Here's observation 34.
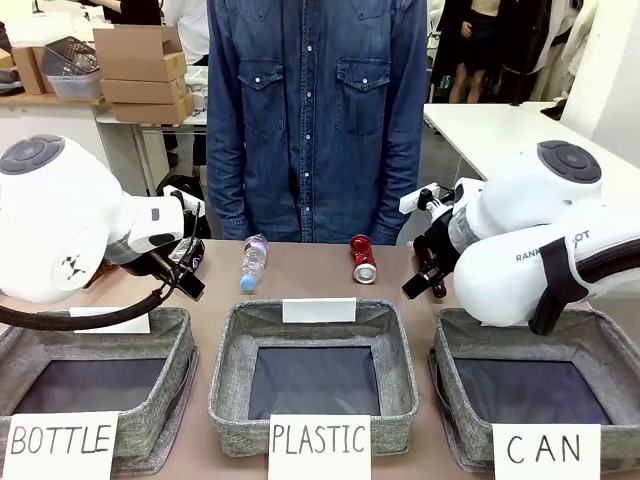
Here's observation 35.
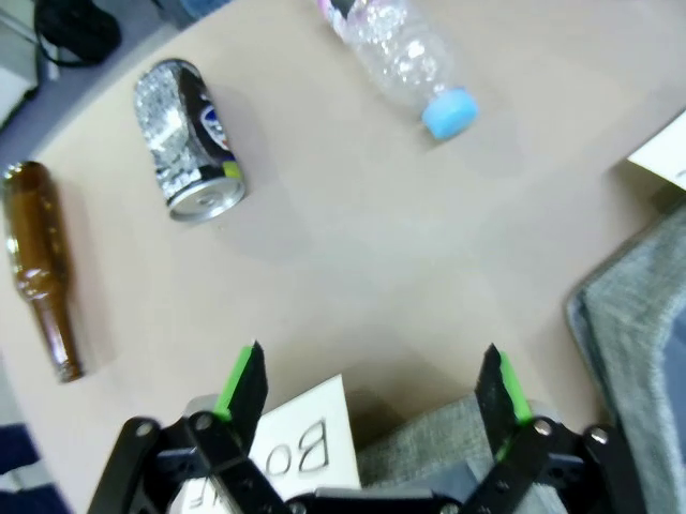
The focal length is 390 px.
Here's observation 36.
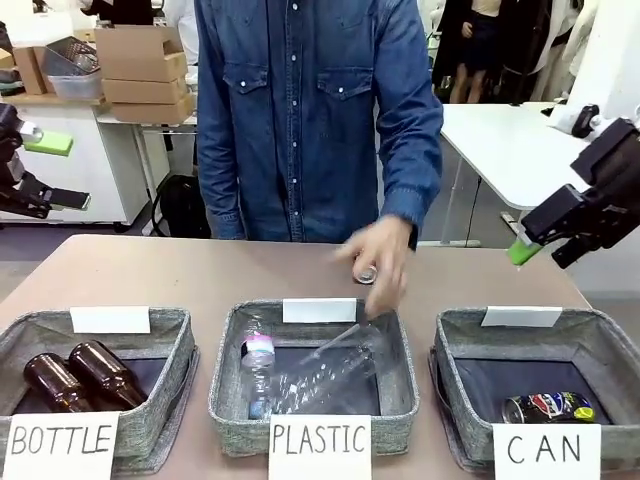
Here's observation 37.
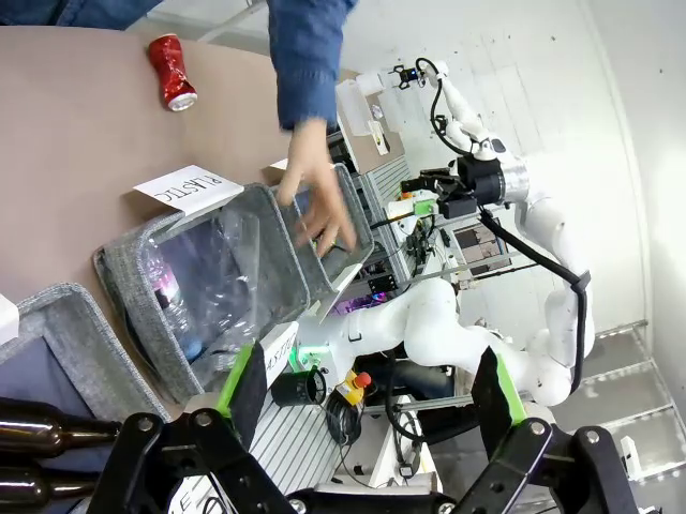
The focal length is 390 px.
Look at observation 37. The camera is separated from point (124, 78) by 476mm.
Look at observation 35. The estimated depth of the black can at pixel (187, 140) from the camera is 217mm.
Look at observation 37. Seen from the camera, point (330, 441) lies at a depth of 991mm.
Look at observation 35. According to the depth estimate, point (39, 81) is 1573mm from the camera.
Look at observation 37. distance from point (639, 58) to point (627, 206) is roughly 1383mm
